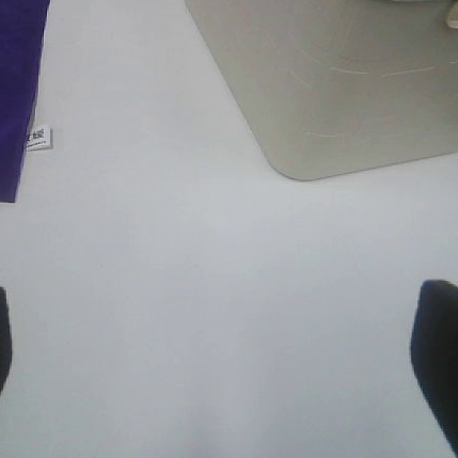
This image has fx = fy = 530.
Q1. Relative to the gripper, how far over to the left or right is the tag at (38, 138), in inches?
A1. left: 5.4 inches

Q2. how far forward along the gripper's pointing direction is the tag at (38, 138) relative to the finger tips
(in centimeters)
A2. 34.1 centimeters

